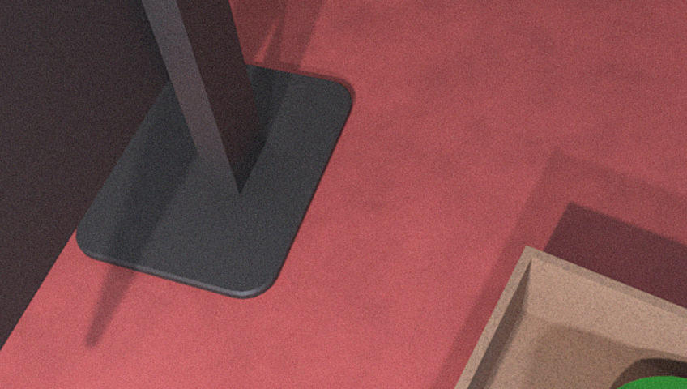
### Is distance camera to the monitor @ 160,181 smaller than 40 cm? Reply YES or NO.
NO

### Depth reading at pixel 592,98?
68.7 cm

### How much is the distance from the monitor @ 160,181 to pixel 223,61?
14.3 cm

### I'd like the distance from the camera to pixel 223,61.
56.5 cm

### How much distance separates the camera from pixel 586,292?
51.8 cm

### How far apart, point to point, are pixel 592,98 and pixel 194,69?
34.3 cm

### Say the depth of pixel 83,382.
57.5 cm

### At what distance from the camera does pixel 194,69 appear?
53.4 cm

